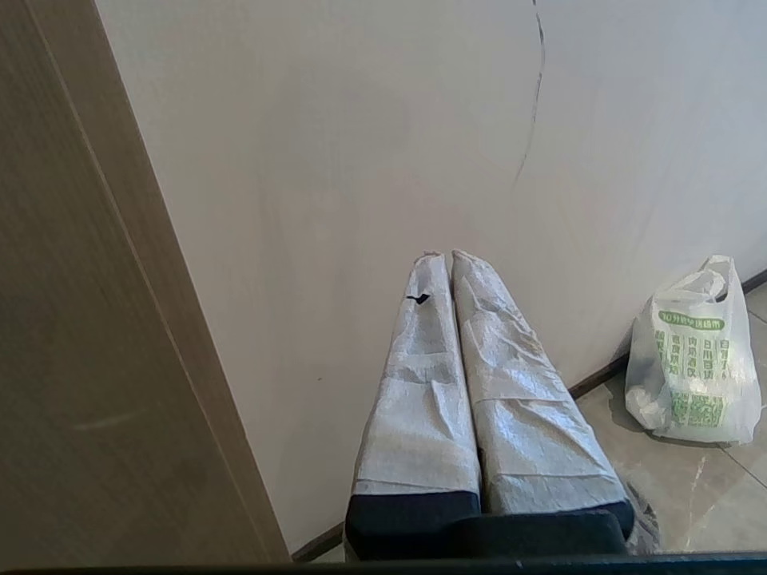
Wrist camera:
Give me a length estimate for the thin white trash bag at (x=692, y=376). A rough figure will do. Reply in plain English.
around 33 cm
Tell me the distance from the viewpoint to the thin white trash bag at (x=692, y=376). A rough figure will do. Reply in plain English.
Its depth is about 97 cm.
